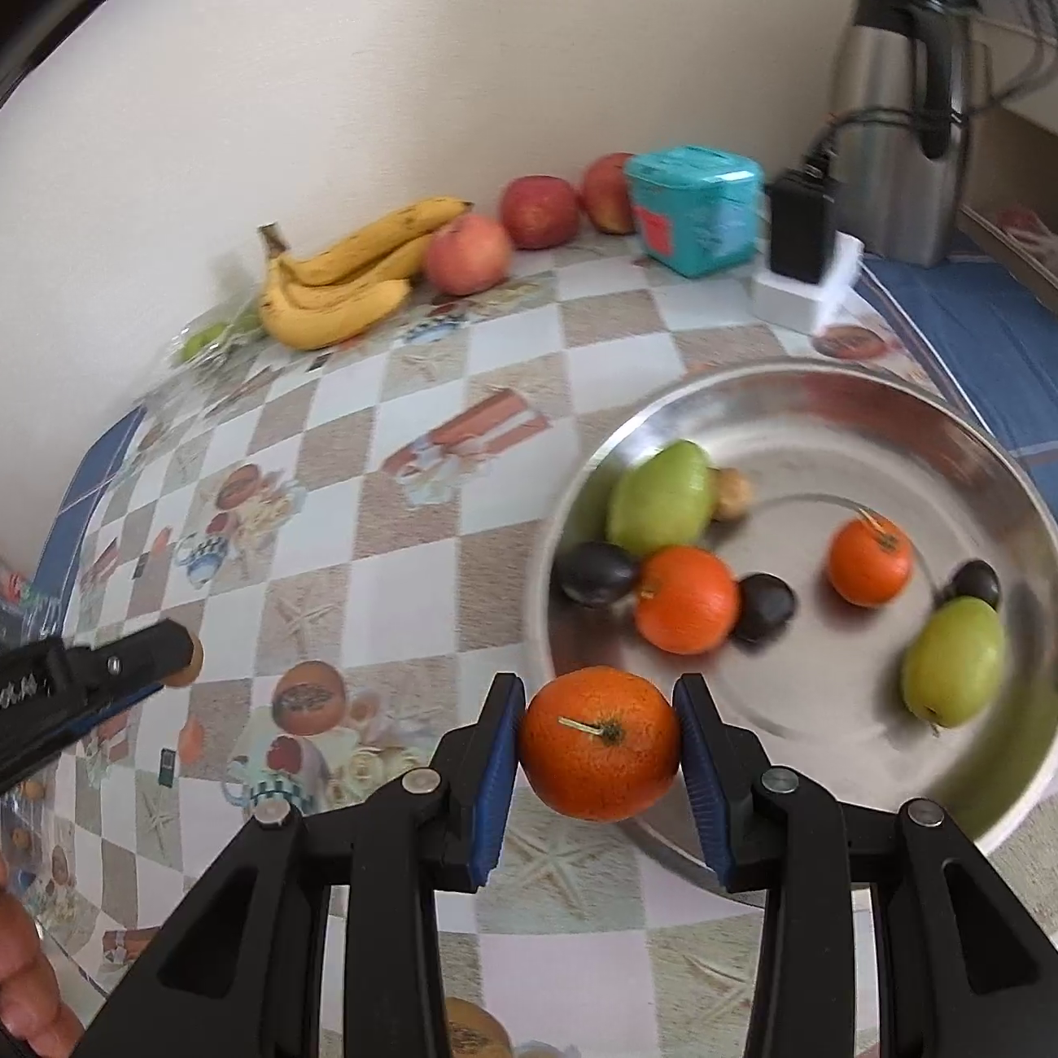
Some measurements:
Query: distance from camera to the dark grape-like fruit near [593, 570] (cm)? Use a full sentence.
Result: In camera coordinates, the dark grape-like fruit near [593, 570] has a depth of 18.0 cm.
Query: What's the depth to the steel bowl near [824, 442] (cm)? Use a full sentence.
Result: The camera sees the steel bowl near [824, 442] at a depth of 22.6 cm.
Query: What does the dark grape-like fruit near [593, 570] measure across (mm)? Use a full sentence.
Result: The width of the dark grape-like fruit near [593, 570] is 28 mm.
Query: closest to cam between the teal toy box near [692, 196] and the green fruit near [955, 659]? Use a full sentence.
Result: Between the teal toy box near [692, 196] and the green fruit near [955, 659], the one more in the foreground is the green fruit.
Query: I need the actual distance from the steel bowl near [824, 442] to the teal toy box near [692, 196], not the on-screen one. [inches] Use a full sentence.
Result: Taking depth into account, the steel bowl near [824, 442] and the teal toy box near [692, 196] are 7.4 in apart.
